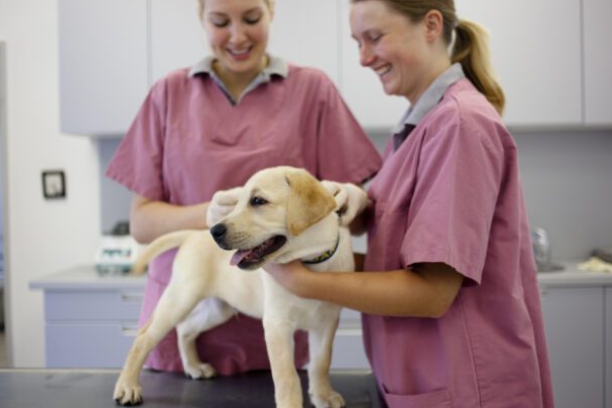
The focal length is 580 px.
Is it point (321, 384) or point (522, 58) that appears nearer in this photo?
point (321, 384)

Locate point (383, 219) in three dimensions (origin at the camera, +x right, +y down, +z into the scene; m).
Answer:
(0.14, 0.03, 1.05)

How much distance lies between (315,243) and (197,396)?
1.55ft

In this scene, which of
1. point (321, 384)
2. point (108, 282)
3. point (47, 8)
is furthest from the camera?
point (47, 8)

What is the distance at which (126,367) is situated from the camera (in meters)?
1.21

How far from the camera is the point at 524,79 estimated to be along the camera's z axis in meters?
2.77

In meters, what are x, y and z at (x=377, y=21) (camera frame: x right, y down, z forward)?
(0.13, -0.32, 1.03)

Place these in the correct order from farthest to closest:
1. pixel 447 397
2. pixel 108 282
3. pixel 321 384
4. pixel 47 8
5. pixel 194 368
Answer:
pixel 47 8 > pixel 108 282 > pixel 194 368 > pixel 321 384 > pixel 447 397

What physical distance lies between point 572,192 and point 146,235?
255cm

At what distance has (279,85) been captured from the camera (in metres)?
1.39

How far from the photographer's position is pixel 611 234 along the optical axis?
315 cm

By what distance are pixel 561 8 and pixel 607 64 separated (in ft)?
1.12

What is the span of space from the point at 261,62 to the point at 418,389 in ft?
2.71

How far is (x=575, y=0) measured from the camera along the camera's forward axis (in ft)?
8.99

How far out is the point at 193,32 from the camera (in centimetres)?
282

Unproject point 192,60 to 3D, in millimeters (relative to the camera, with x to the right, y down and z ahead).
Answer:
(-548, -693, 2825)

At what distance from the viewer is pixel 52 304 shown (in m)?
2.67

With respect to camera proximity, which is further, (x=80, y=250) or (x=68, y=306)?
(x=80, y=250)

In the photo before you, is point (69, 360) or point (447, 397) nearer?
point (447, 397)

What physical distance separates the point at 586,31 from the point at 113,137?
2.46 metres

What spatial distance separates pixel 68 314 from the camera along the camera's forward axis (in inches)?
105

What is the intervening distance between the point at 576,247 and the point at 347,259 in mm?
2509

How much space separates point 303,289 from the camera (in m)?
0.97
